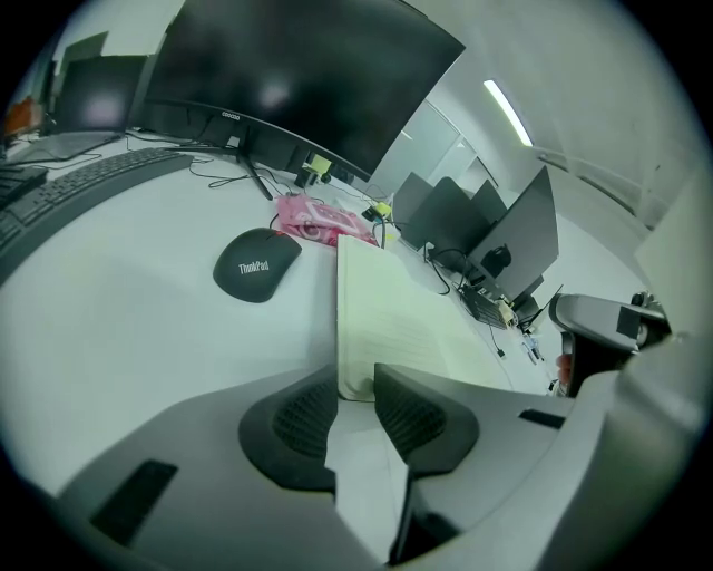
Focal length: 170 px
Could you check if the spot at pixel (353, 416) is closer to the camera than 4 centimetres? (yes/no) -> No
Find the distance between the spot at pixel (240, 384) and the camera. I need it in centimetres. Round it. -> It's 8 centimetres away.
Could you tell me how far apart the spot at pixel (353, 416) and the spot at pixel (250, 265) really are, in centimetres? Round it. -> Looks like 13 centimetres.
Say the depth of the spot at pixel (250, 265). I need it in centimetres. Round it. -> Estimated at 12 centimetres.
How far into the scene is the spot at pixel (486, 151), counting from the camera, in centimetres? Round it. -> Somewhere near 233 centimetres.
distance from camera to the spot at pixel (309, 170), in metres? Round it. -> I'd estimate 0.41 metres.
